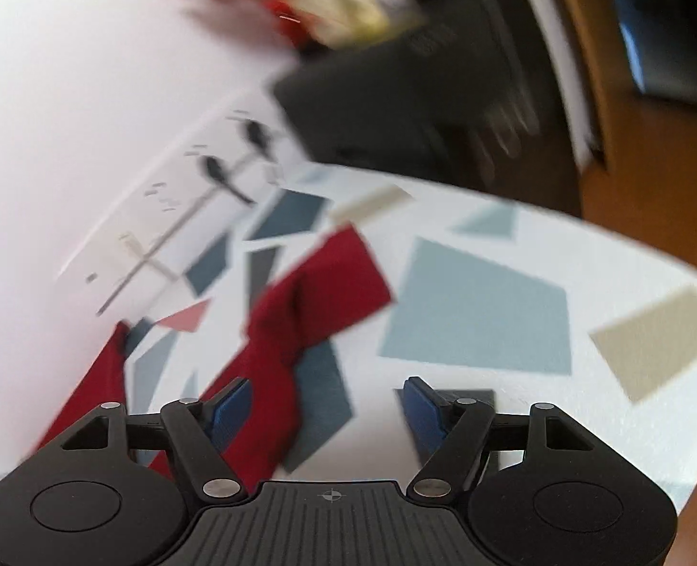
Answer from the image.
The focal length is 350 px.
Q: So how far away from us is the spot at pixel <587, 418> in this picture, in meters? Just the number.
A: 0.145
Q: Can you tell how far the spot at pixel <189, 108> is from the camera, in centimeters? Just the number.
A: 45.2
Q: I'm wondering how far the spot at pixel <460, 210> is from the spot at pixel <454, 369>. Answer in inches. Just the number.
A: 5.8
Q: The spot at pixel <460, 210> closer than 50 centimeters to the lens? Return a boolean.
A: True
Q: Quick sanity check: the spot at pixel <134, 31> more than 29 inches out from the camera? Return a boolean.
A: False
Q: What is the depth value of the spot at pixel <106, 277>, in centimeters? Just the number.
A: 47.2
